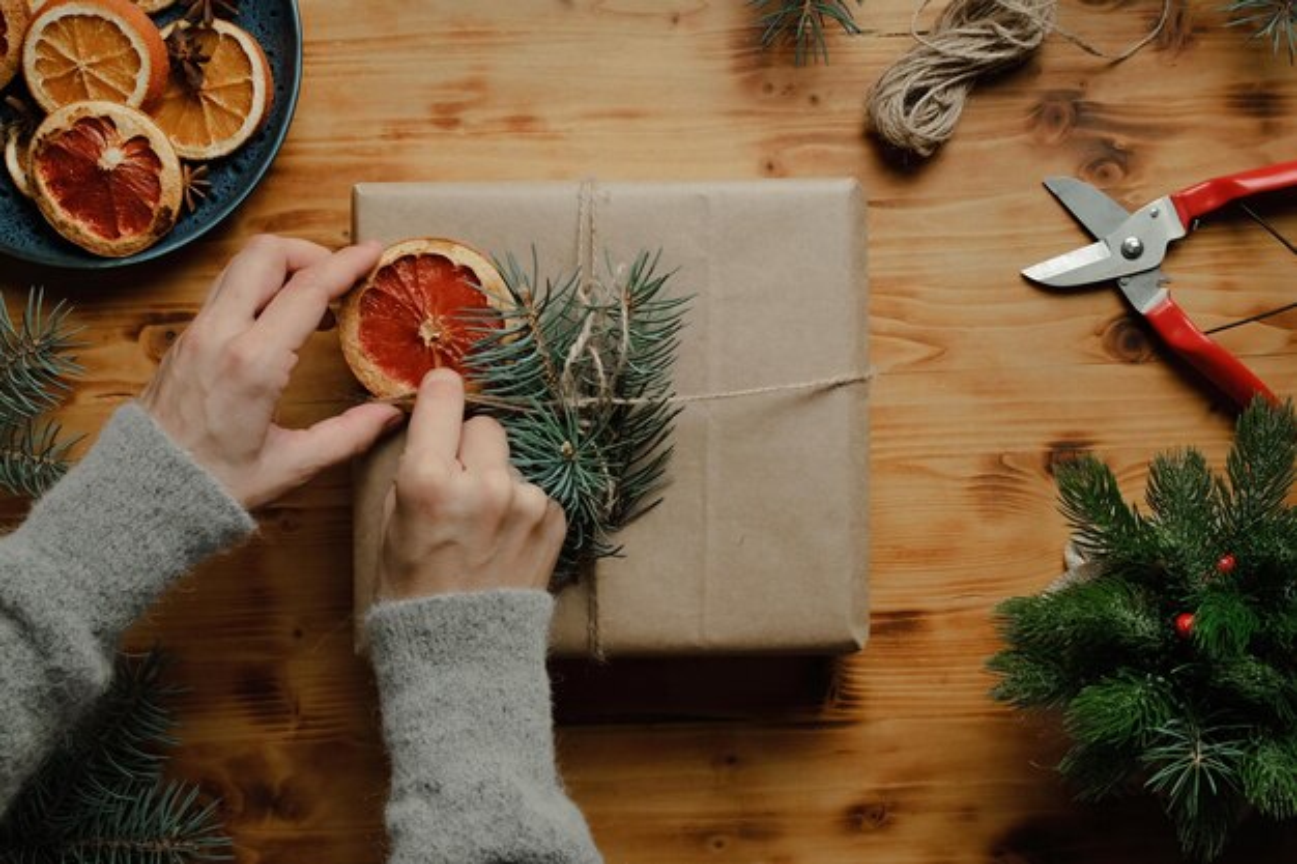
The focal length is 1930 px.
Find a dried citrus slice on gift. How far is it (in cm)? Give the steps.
Pixel: (417, 313)
Edges: (353, 371), (479, 253)
Apparent size = sqrt((479 - 353)^2 + (371 - 253)^2) = 173 px
Real size ≈ 7.2 cm
Depth = focal length * real size / apparent size = 1930 * 7.2 / 173 = 80.3 cm
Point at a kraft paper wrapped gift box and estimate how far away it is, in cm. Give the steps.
Pixel: (730, 454)
Edges: (601, 185), (813, 649)
Apparent size = sqrt((813 - 601)^2 + (649 - 185)^2) = 510 px
Real size ≈ 22.1 cm
Depth = focal length * real size / apparent size = 1930 * 22.1 / 510 = 83.6 cm
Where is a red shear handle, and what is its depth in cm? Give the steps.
Pixel: (1206, 355)
Edges: (1150, 309), (1277, 402)
Apparent size = sqrt((1277 - 1150)^2 + (402 - 309)^2) = 157 px
Real size ≈ 7.2 cm
Depth = focal length * real size / apparent size = 1930 * 7.2 / 157 = 88.5 cm
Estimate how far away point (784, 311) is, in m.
0.837
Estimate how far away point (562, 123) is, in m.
0.911
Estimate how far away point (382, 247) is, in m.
0.824
